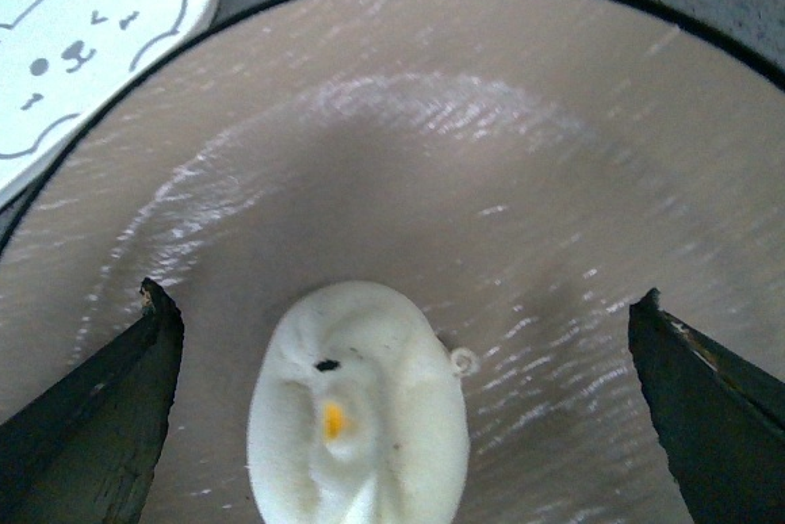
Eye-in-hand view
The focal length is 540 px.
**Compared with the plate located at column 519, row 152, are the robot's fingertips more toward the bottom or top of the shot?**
bottom

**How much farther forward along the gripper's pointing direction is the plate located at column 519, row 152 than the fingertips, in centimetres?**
5.2

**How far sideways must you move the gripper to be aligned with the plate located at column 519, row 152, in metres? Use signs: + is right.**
0.035

